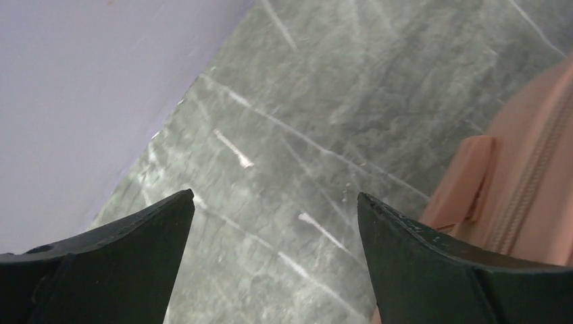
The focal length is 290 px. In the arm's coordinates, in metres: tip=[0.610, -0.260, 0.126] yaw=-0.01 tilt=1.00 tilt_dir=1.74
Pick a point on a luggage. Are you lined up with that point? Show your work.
Luggage: pixel (516, 162)
Where the gripper would land if lowered vertically: (309, 195)
Offset right in the picture ≈ 0.109 m
Offset up in the picture ≈ 0.017 m
Picture right, in the arm's axes = (cos(yaw), sin(yaw)) = (cos(-0.01), sin(-0.01)) = (1.000, -0.010)
Picture up, in the arm's axes = (-sin(yaw), cos(yaw)) = (0.010, 1.000)
Move = offset right × picture right + offset up × picture up = 0.109 × (1.000, -0.010) + 0.017 × (0.010, 1.000) = (0.109, 0.016) m
Target = tip + move = (0.610, -0.260) + (0.109, 0.016) = (0.719, -0.244) m
Length of the move = √(0.109² + 0.016²) = 0.110 m
Lined up (within 0.02 m)? 0.110 ≥ 0.02, so no
